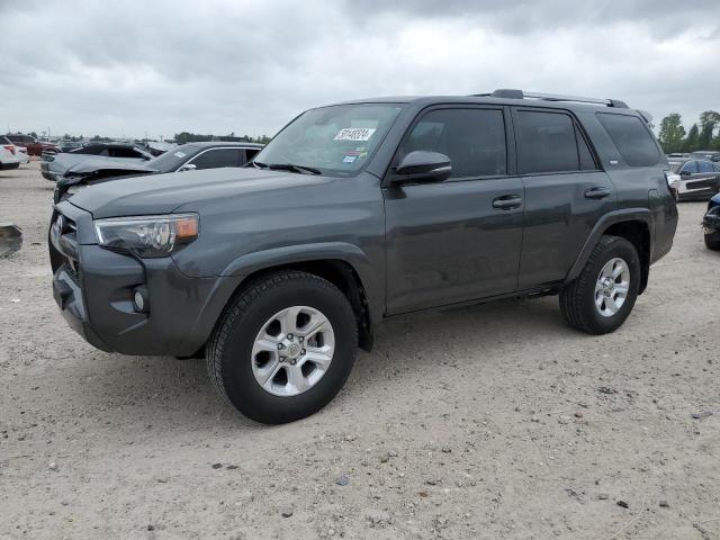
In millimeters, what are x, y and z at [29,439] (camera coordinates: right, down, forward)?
(-1788, 917, 3309)

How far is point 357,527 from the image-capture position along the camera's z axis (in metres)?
2.60

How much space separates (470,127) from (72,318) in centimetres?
278

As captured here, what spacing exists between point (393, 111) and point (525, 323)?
255 cm

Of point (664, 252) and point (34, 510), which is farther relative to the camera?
point (664, 252)

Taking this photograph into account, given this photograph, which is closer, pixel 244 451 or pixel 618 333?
pixel 244 451

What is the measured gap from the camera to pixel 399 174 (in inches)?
144

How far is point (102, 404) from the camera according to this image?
3.74 metres

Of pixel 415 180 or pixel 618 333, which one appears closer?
pixel 415 180

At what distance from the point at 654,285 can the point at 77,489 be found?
655 centimetres

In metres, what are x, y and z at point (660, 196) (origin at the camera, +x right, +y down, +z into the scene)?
(2.66, -0.65, 5.40)

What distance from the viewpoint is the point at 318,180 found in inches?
142

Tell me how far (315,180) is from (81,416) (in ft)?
6.40

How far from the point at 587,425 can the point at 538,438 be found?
1.23ft

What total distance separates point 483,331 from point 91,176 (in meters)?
5.44

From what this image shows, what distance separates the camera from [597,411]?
375 centimetres

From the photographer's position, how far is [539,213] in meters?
4.46

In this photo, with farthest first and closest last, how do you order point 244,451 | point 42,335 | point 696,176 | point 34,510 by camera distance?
point 696,176 > point 42,335 > point 244,451 > point 34,510

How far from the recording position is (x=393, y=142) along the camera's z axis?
379 cm

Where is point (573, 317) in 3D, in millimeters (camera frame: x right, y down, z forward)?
(1785, 400, 5117)

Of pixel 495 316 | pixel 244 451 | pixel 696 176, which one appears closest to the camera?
pixel 244 451

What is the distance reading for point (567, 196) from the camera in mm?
4648

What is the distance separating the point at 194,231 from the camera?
3.05 m
